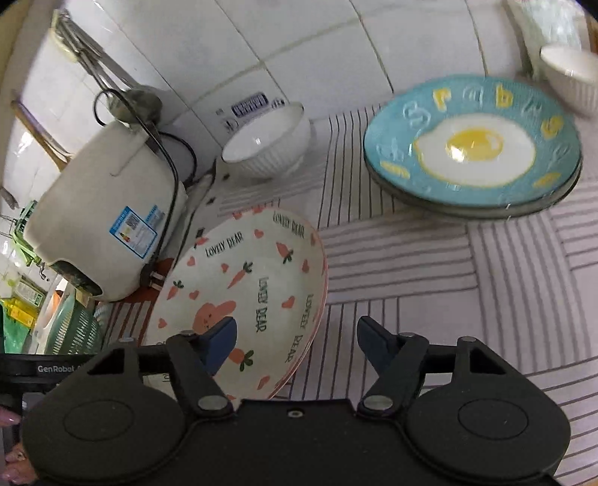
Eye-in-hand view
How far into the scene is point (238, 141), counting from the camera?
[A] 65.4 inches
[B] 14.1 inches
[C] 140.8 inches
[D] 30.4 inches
[B]
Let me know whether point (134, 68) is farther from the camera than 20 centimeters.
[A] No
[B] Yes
[B]
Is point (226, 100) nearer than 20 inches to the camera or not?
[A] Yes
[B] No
[A]
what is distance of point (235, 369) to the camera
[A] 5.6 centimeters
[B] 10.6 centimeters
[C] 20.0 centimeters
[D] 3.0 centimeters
[C]
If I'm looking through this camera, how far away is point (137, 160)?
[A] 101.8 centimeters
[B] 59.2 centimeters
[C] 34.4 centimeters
[C]
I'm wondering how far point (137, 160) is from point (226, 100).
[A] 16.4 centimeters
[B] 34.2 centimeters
[A]
